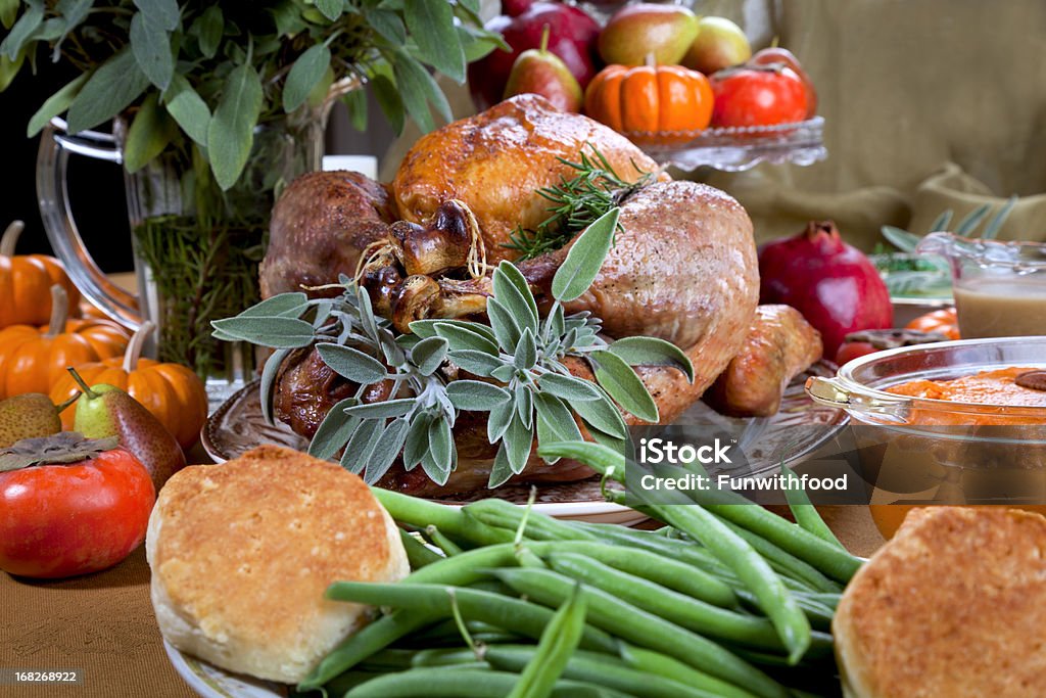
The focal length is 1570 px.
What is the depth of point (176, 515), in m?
0.597
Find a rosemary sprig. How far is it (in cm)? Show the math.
Position in the image: (575, 204)
Edge pixels: (518, 251), (634, 164)
Size in pixels = √((634 - 518)² + (251 - 164)²) = 145 px
True size ≈ 7.8 cm
Distance from the camera = focal length · true size / size in pixels = 1570 · 7.8 / 145 = 84.5 cm
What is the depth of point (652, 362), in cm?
77.8
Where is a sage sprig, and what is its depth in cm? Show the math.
Position in the image: (476, 351)
Edge pixels: (217, 334), (690, 363)
Size in pixels = √((690 - 217)² + (363 - 334)²) = 474 px
True size ≈ 22.5 cm
Distance from the camera = focal length · true size / size in pixels = 1570 · 22.5 / 474 = 74.5 cm
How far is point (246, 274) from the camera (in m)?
0.977
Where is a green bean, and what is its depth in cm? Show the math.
Position in the image: (467, 605)
Edge pixels: (333, 584), (615, 641)
Size in pixels = √((615 - 333)² + (641 - 584)²) = 288 px
True size ≈ 10.4 cm
Distance from the camera = focal length · true size / size in pixels = 1570 · 10.4 / 288 = 56.7 cm
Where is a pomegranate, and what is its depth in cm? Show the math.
Position in the image: (825, 284)
Edge pixels: (766, 244), (890, 326)
Size in pixels = √((890 - 766)² + (326 - 244)²) = 149 px
True size ≈ 10.1 cm
Distance from the camera = focal length · true size / size in pixels = 1570 · 10.1 / 149 = 106.4 cm
